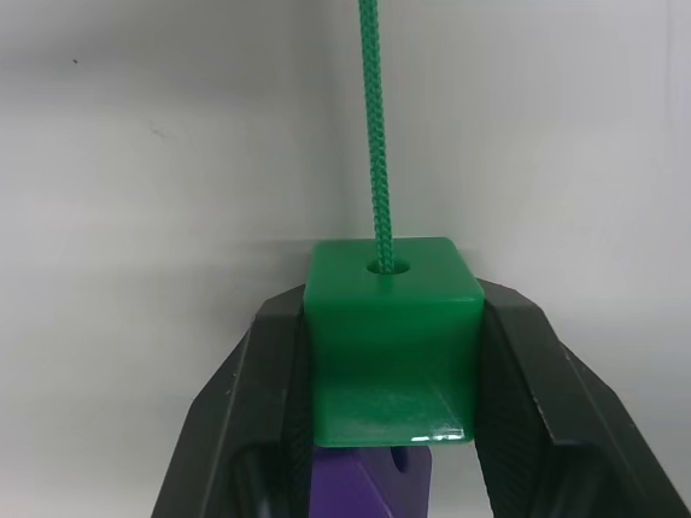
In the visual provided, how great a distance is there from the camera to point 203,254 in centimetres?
9.7

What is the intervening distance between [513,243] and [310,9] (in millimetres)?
56

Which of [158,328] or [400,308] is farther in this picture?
[158,328]

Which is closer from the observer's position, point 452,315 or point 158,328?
point 452,315

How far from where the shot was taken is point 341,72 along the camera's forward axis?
0.081 m

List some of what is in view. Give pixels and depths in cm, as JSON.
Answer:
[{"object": "green block", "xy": [392, 325], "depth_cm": 7.4}, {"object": "purple block", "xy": [367, 500], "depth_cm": 8.7}]

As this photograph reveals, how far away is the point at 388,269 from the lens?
8.2 centimetres

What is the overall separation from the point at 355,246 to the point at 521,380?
0.129ft

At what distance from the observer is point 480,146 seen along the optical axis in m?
0.085

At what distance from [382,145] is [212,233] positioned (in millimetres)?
40

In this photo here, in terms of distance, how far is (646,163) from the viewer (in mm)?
85

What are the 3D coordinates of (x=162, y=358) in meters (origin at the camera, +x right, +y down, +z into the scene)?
(-0.042, 0.023, 0.108)

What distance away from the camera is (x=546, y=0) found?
7.5 centimetres

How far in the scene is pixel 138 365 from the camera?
109mm

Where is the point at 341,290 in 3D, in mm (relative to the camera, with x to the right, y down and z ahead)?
(-1, 5, 76)

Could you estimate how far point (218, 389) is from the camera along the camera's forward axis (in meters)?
0.066

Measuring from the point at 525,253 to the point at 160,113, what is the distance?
74mm
